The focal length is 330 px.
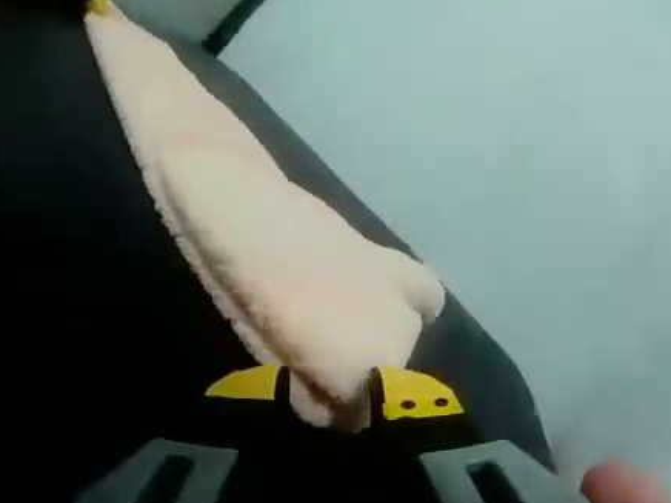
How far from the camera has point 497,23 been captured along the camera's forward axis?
0.545m

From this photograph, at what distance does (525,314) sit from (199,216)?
63.1 cm

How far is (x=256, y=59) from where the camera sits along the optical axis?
2.759 ft

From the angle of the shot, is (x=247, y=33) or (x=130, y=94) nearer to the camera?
(x=130, y=94)

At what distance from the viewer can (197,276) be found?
0.494ft

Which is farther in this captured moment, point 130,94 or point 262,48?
point 262,48

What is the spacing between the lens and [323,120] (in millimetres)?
749

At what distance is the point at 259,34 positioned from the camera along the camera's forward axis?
837 millimetres

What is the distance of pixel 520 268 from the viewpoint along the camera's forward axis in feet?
1.881

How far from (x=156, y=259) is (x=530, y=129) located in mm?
680

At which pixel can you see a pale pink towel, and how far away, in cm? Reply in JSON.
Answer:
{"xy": [260, 257], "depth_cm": 15.7}

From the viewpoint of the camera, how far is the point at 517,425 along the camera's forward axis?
318 mm

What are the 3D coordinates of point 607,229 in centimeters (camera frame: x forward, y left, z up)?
(48.4, -54.4, 2.6)

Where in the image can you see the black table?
(14,311)

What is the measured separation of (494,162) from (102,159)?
64.7cm

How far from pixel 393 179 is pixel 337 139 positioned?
0.171 m

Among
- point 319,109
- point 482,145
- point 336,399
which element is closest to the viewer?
point 336,399

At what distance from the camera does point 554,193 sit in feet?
1.751

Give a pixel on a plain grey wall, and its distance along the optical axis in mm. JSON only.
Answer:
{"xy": [584, 126], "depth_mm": 490}

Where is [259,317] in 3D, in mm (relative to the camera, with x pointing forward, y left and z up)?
(141, 34, -30)
